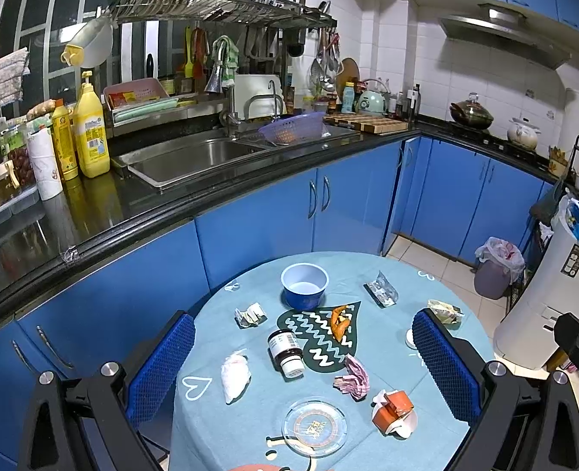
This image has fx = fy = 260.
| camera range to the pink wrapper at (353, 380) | 325 millimeters |
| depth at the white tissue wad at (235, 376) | 325 millimeters |
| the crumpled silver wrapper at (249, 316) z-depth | 439 millimeters |
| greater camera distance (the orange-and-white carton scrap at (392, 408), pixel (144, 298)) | pixel (144, 298) |
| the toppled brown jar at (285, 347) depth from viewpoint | 352 millimeters |
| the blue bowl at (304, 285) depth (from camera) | 507 millimeters |
